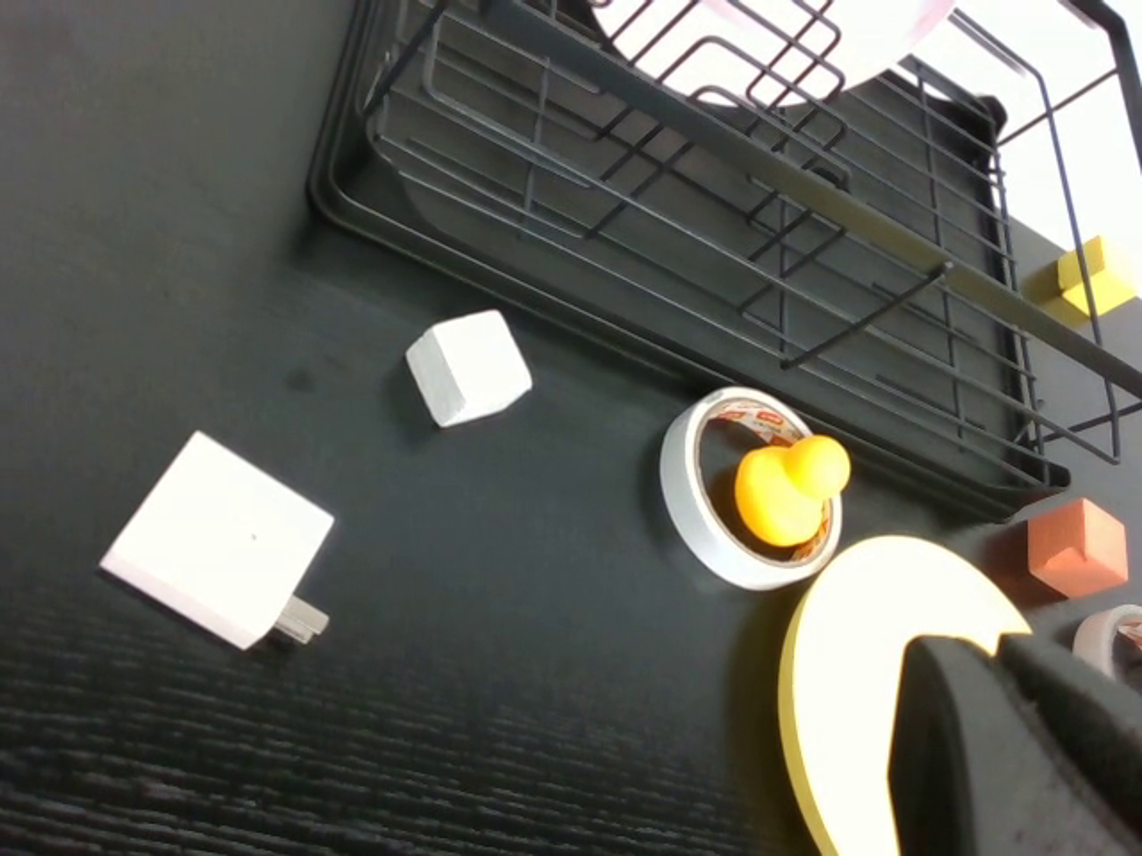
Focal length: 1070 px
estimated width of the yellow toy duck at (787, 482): 50mm
